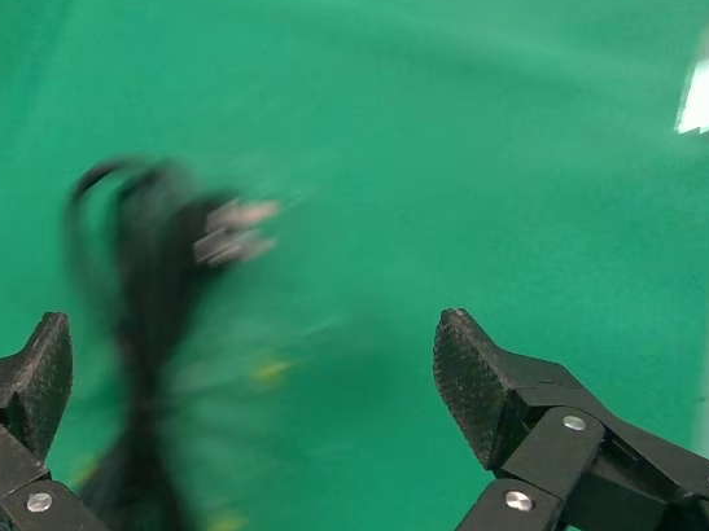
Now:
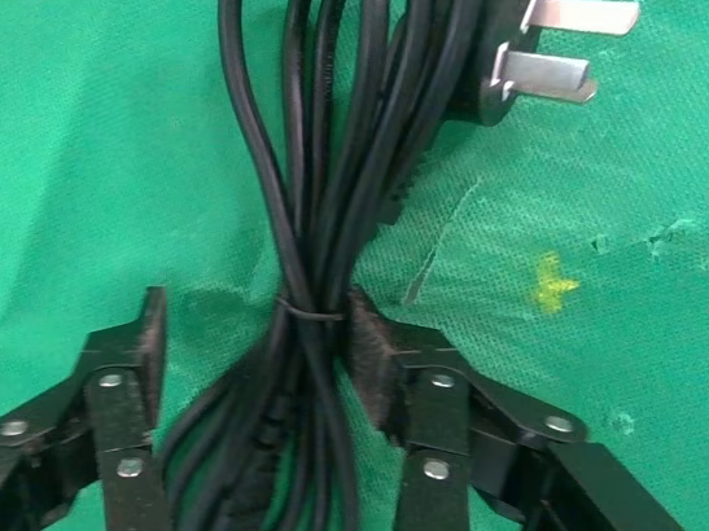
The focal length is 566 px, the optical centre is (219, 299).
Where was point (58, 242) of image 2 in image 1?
out of view
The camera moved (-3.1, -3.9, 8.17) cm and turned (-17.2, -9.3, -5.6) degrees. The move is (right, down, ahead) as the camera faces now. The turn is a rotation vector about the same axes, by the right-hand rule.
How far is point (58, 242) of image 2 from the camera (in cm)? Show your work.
Match in image 1: out of view, so can't triangulate
Depth by eye ≈ 18.0 cm
